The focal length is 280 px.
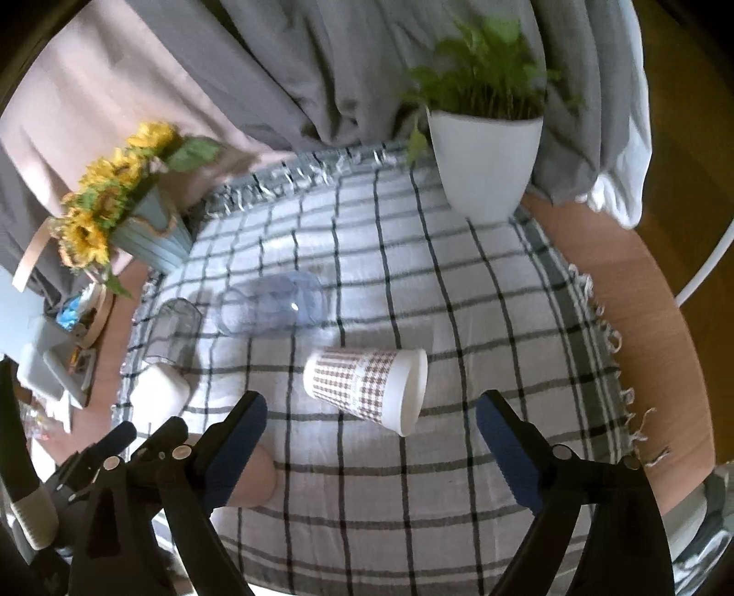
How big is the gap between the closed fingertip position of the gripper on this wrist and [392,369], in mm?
72

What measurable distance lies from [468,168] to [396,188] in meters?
0.155

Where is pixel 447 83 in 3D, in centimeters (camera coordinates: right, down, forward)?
(7.4, -22.6, 20.0)

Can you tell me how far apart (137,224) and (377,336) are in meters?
0.411

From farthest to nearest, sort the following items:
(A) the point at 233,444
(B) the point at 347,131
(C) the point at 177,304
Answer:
(B) the point at 347,131 > (C) the point at 177,304 > (A) the point at 233,444

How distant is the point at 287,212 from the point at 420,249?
24.0cm

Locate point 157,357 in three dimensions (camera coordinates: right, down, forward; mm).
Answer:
(-293, 59, 302)

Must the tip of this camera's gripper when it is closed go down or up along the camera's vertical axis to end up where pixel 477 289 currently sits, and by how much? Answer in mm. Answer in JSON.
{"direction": "up", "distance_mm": 64}

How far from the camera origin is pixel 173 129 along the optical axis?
0.305 m

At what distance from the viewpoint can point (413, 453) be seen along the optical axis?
0.224m

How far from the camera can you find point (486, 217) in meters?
0.332

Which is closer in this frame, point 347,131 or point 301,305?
point 301,305

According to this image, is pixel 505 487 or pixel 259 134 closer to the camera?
pixel 505 487

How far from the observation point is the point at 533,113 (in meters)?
0.209

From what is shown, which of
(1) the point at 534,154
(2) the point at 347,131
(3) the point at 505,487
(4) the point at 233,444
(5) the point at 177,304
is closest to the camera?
(4) the point at 233,444

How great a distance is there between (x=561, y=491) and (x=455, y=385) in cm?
19.8

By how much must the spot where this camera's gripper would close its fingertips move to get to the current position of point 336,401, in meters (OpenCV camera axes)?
(-0.029, 0.033, 0.090)

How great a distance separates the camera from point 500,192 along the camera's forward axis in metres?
0.291

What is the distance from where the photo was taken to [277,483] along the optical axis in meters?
0.229

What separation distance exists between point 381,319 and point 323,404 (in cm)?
10.6

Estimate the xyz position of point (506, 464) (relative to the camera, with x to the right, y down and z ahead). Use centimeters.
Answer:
(4.6, 5.1, 8.0)

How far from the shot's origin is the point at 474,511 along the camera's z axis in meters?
0.185

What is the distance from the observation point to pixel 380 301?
31.0cm

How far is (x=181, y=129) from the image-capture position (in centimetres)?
32.0

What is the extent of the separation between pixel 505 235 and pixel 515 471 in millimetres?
315

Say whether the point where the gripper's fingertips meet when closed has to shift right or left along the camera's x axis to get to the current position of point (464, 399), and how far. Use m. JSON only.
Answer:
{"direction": "right", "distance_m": 0.083}

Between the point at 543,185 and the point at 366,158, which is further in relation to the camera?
the point at 366,158
